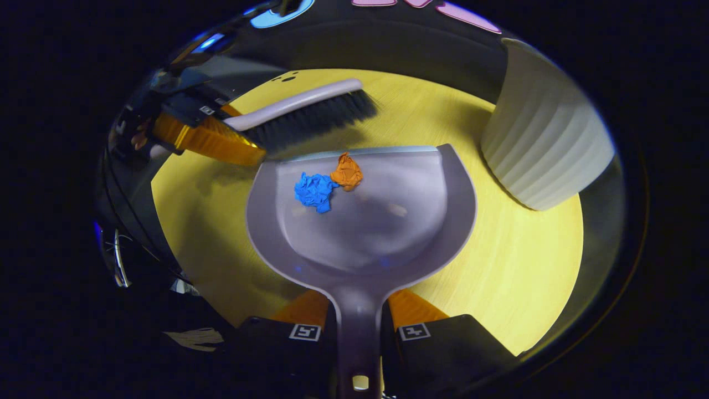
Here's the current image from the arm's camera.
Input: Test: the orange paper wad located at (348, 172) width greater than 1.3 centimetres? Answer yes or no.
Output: yes
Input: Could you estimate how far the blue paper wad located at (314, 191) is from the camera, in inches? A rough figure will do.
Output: 6
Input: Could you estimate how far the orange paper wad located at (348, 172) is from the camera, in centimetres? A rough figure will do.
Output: 16
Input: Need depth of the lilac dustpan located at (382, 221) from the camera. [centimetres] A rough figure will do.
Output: 15
